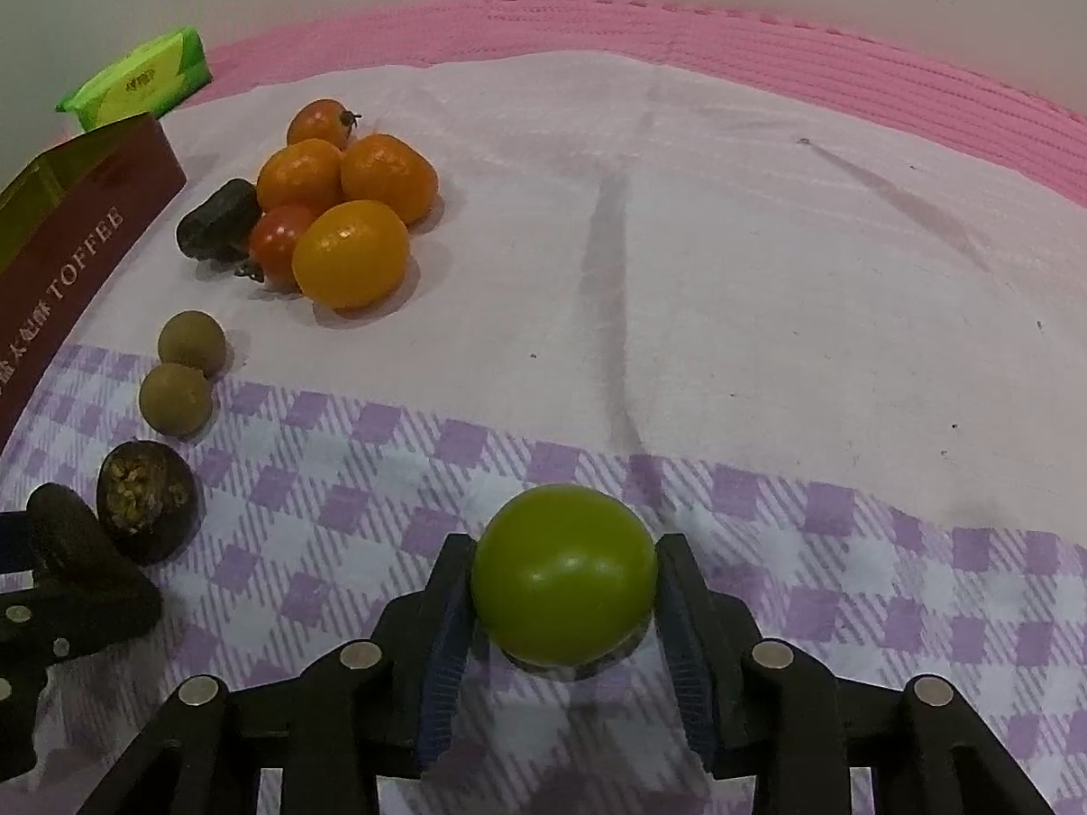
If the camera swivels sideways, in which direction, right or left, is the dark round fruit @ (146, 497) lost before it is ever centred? Right
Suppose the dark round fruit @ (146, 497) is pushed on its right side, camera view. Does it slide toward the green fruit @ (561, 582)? No
